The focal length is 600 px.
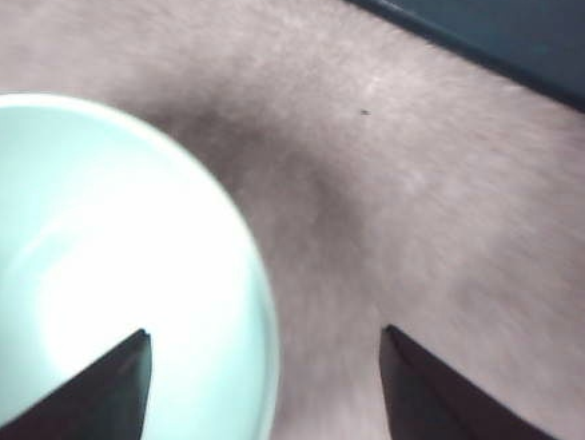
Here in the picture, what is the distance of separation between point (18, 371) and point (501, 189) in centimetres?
15.3

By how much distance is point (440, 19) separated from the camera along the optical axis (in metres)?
0.175

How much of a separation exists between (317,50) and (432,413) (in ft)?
0.406

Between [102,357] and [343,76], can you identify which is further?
[343,76]

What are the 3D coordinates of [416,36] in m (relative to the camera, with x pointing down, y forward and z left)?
(-0.055, 0.182, -0.037)

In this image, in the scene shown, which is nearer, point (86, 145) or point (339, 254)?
point (86, 145)

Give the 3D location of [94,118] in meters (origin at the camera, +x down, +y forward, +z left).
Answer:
(-0.023, 0.132, 0.044)

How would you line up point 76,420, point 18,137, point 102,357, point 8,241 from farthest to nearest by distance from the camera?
point 8,241 → point 18,137 → point 102,357 → point 76,420

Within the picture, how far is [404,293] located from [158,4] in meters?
0.120

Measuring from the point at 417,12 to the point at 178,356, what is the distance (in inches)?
4.86

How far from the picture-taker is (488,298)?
0.573 ft

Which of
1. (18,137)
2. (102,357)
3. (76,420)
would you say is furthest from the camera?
(18,137)

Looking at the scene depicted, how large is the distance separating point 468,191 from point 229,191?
71 mm

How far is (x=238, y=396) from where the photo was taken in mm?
153

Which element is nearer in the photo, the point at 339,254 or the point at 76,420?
the point at 76,420

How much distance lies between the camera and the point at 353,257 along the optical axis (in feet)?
0.590

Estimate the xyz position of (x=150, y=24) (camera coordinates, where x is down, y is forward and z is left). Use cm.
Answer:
(-6.4, 19.3, 4.6)

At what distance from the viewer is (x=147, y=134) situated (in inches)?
5.14

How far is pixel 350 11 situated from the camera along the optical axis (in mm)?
185

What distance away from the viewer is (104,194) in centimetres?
17.1

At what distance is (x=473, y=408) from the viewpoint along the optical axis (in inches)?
3.52

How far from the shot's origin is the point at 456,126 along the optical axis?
0.179 m
